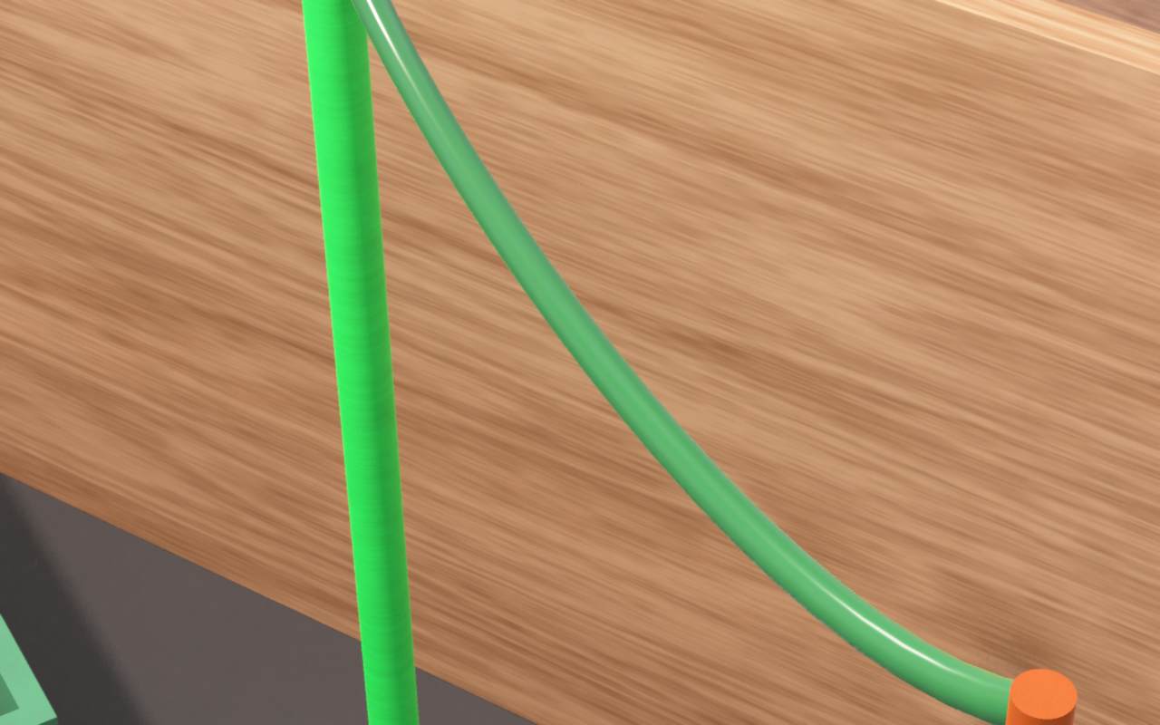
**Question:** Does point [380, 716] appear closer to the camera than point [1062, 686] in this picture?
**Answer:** No

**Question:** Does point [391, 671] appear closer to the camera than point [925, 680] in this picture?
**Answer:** No

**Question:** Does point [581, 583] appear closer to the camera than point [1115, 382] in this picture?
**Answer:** No

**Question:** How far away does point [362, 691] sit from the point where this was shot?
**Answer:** Roughly 45.5 inches

